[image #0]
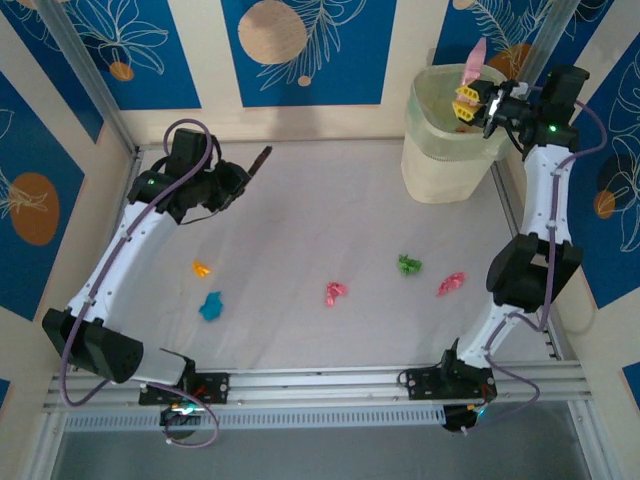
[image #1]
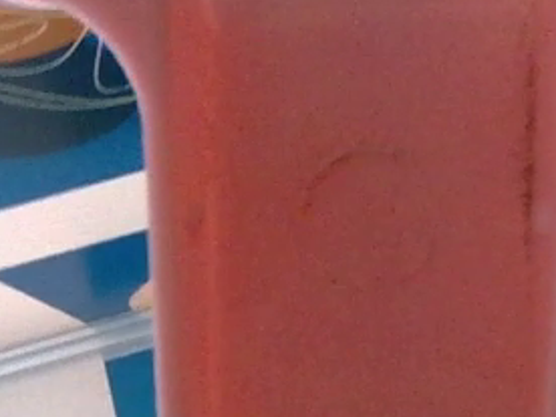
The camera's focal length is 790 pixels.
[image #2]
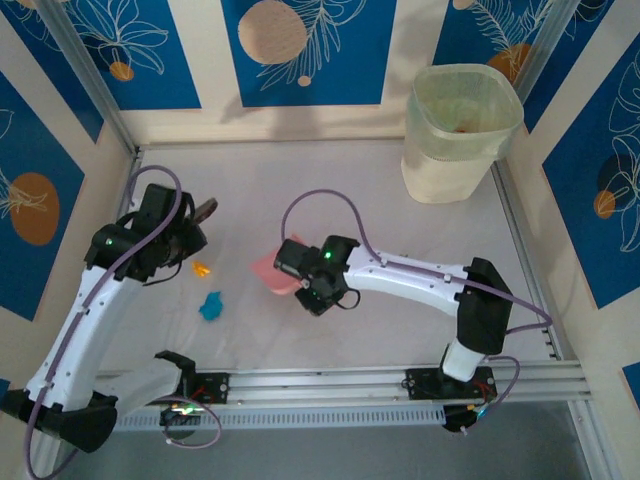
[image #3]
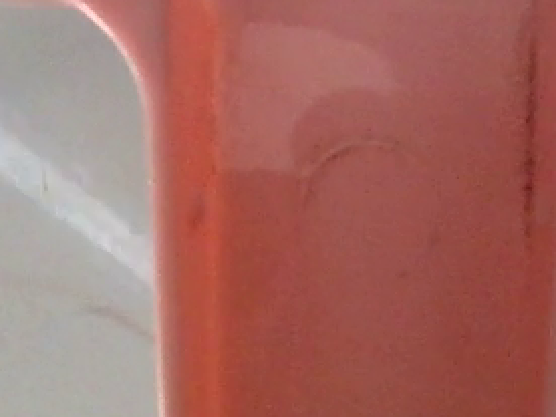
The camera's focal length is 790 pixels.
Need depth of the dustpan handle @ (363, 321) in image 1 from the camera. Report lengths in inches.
Its depth is about 2.0 in.
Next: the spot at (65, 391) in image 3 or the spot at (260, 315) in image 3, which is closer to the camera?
The spot at (260, 315) in image 3 is nearer.
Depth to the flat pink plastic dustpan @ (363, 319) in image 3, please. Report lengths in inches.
2.1 in, roughly.
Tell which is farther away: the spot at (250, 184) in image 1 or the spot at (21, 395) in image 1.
The more distant is the spot at (21, 395) in image 1.
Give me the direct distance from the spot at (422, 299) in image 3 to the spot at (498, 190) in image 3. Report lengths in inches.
About 0.4 in.
